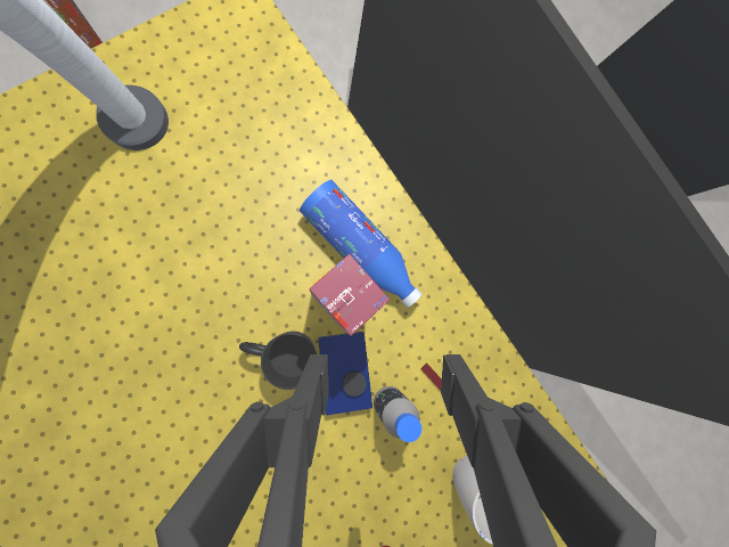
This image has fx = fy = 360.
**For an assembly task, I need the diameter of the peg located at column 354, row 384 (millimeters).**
34 mm

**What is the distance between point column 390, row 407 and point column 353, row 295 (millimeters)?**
182 mm

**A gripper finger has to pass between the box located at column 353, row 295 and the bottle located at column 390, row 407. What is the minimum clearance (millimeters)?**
114 mm

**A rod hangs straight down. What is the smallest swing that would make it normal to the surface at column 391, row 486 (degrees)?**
0°

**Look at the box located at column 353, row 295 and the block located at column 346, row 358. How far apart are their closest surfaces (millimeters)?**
13 mm

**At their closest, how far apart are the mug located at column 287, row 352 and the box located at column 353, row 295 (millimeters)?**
42 mm

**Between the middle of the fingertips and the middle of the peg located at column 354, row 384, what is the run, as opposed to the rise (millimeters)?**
78 mm

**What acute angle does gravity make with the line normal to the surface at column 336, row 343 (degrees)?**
0°

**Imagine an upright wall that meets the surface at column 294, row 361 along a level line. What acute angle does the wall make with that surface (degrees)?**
90°

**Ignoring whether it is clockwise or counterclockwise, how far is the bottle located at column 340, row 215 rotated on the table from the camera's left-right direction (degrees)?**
46°

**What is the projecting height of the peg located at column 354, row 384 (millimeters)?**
10 mm

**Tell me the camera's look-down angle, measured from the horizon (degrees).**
81°

